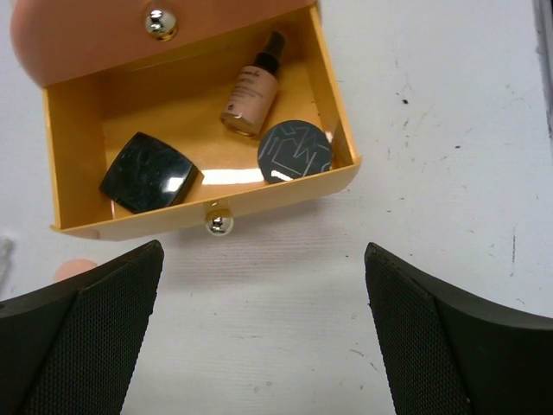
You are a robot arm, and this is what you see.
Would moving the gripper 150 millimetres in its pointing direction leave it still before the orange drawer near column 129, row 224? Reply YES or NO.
NO
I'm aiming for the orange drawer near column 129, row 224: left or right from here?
left
